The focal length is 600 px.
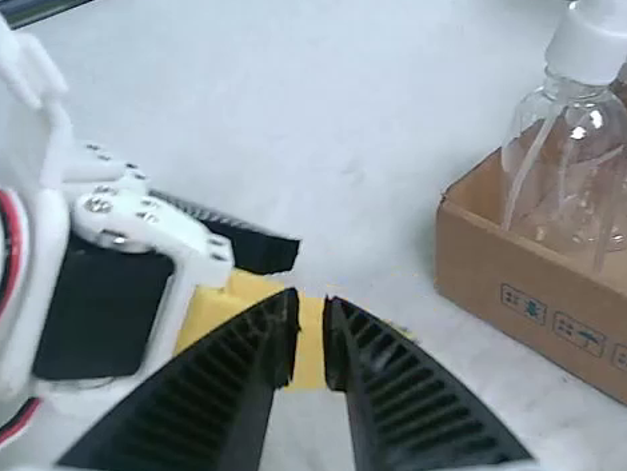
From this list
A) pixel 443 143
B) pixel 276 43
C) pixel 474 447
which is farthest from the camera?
pixel 276 43

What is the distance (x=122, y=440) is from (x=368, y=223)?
0.238m

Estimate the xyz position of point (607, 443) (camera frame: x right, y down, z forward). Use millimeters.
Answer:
(106, 75, 216)

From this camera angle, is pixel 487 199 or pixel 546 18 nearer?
pixel 487 199

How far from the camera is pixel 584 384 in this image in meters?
0.233

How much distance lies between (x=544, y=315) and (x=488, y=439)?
15.5 cm

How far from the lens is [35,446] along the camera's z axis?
0.816 ft

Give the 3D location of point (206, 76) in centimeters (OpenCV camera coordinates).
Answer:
(-8.4, -12.5, 47.1)

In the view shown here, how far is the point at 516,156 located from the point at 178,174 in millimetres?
213

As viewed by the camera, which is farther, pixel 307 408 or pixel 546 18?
pixel 546 18

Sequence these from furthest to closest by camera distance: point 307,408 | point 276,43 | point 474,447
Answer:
point 276,43, point 307,408, point 474,447

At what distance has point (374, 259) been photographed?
29.8 centimetres

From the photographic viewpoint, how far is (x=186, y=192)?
14.18 inches

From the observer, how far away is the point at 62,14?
2.020ft

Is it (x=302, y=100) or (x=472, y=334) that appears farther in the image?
(x=302, y=100)

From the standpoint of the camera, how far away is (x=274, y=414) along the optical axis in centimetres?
24.3

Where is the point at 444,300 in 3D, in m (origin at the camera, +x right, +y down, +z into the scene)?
(0.060, 0.030, 0.273)

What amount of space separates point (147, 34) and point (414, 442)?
21.01 inches

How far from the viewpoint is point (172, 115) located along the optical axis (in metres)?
0.431

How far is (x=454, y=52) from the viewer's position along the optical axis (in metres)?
0.452

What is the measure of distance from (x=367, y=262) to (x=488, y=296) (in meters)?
0.067

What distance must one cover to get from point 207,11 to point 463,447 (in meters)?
0.557

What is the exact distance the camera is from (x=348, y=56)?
1.536 feet
